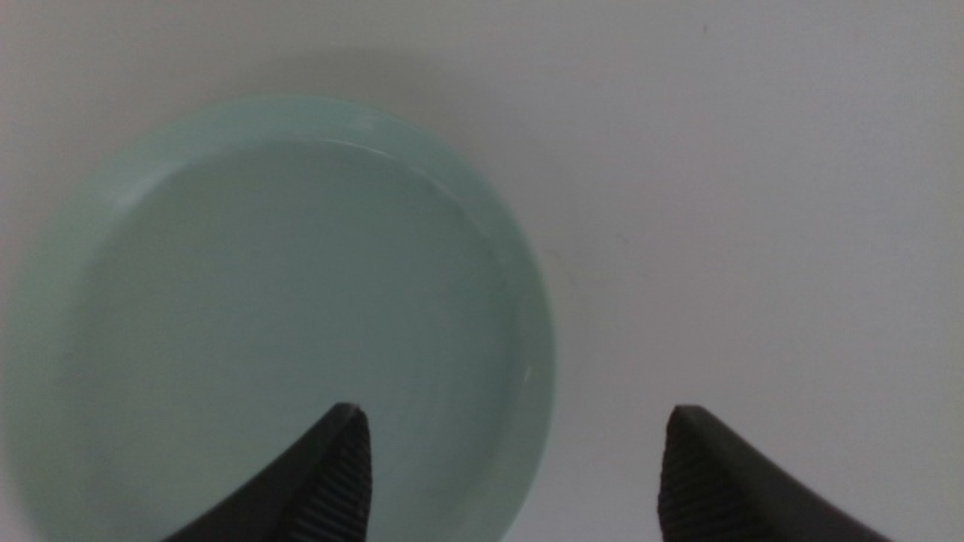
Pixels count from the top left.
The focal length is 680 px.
Operator: Relative to where the hand is now, is the green bowl at (279, 315) left or right? Use a full sentence.
Robot: The side of the gripper that the green bowl at (279, 315) is on is the left.
Operator: Compute the distance along the gripper's forward axis from the finger tips to the green bowl at (279, 315). Measure in millimeters. No need to be exact. Use a full sentence.
Robot: The axial distance from the jaws to the green bowl at (279, 315) is 126 millimeters.
